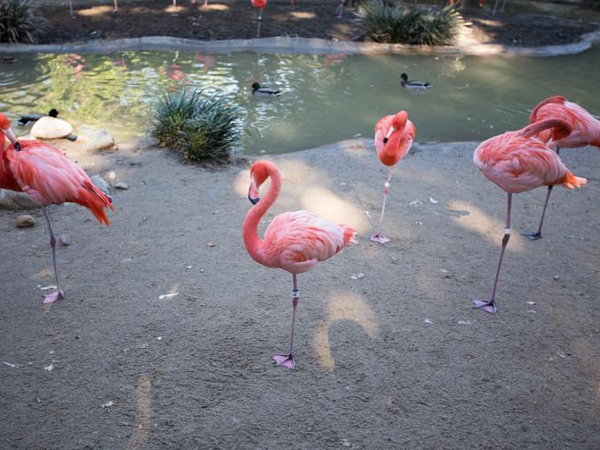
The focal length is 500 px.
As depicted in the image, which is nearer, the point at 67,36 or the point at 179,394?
the point at 179,394

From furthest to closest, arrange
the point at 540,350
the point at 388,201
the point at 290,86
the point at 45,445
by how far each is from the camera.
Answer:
1. the point at 290,86
2. the point at 388,201
3. the point at 540,350
4. the point at 45,445

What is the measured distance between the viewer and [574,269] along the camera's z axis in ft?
15.5

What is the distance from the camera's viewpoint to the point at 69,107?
7984mm

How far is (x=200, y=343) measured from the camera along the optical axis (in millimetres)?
3570

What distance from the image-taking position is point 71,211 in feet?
16.6

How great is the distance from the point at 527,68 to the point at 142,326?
11748 mm

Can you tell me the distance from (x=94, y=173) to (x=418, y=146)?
15.0 feet

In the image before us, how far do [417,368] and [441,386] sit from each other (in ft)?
0.67

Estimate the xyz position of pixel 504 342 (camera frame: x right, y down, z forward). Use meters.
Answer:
(1.55, 0.89, 3.81)

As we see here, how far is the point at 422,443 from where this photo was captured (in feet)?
9.73

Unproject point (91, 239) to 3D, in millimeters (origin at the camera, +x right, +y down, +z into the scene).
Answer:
(-1987, 137, 4669)

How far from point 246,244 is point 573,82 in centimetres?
1090

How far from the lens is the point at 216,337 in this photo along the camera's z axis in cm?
364

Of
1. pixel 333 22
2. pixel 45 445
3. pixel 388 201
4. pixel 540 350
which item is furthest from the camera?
pixel 333 22

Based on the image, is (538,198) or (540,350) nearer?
(540,350)

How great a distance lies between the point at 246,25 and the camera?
42.7 feet

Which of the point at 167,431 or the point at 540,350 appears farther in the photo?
the point at 540,350

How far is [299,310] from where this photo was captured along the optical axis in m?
4.00

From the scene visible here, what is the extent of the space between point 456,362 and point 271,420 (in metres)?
1.42

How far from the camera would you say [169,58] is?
1084 cm

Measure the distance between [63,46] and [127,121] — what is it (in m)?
4.51

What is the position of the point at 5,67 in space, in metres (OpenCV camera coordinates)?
(-5.81, -3.11, 9.62)
